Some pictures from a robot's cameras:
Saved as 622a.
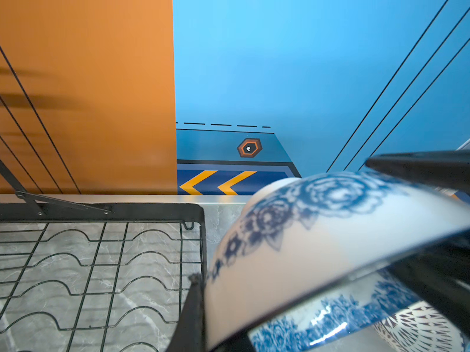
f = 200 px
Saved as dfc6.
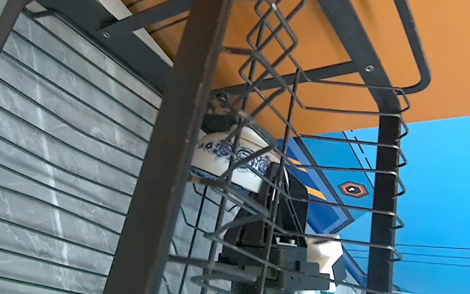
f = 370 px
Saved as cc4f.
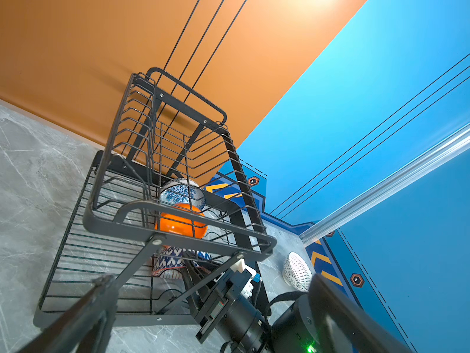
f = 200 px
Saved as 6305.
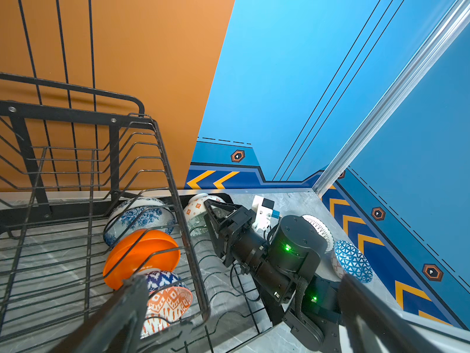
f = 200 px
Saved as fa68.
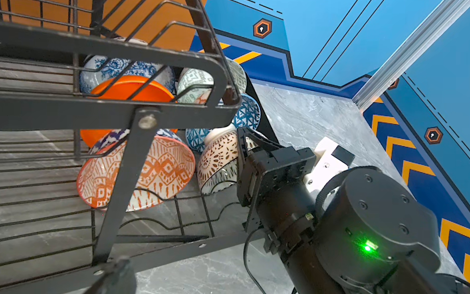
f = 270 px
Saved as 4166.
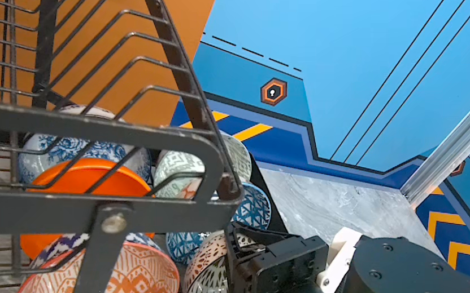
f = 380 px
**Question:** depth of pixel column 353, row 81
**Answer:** 636 millimeters.

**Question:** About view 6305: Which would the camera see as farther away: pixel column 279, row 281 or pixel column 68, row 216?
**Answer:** Pixel column 68, row 216.

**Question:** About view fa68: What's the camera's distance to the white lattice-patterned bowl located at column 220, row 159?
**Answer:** 332 millimeters.

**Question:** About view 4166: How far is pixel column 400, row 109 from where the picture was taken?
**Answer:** 703 millimeters.

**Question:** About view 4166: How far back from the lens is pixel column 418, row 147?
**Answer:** 788 millimeters.

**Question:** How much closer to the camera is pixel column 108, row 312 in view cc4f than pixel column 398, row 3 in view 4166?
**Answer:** 488 millimeters.

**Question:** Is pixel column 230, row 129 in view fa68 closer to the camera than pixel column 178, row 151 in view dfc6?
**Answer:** No.

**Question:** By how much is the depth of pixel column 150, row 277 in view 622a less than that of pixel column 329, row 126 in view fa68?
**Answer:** 376 millimeters.

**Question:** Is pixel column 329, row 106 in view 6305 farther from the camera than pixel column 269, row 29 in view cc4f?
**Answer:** Yes.

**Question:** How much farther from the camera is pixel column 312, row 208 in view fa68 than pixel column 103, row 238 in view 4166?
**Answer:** 111 millimeters.

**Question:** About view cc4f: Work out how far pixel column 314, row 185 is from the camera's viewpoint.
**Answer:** 782 millimeters.

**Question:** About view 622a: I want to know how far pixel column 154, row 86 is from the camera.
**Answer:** 262 millimeters.

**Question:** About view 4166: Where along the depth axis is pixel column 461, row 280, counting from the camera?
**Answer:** 169 millimeters.

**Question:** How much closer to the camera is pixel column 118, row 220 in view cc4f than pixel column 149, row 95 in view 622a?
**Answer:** 132 millimeters.

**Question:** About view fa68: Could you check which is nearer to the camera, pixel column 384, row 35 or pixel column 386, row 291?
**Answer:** Pixel column 386, row 291.

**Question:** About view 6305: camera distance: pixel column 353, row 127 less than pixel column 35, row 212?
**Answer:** No.

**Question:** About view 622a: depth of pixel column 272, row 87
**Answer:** 299 millimeters.

